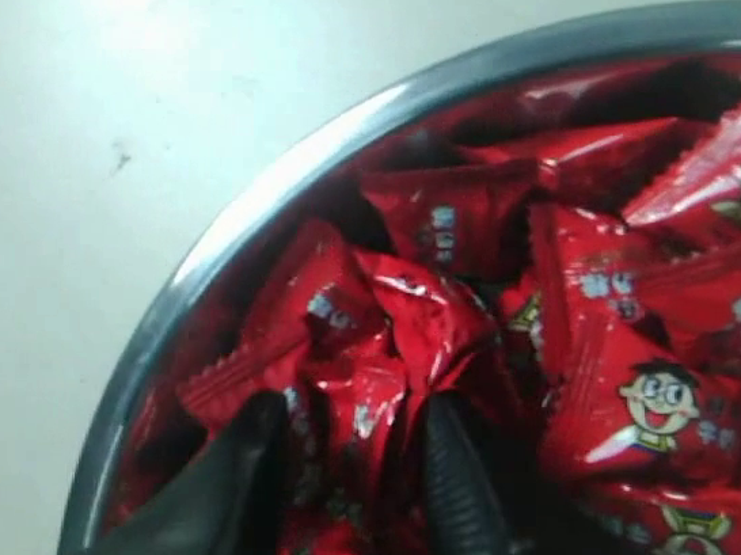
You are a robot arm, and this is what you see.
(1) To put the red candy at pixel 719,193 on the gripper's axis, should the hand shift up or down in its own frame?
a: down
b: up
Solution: b
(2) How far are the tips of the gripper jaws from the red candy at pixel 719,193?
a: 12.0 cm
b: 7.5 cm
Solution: b
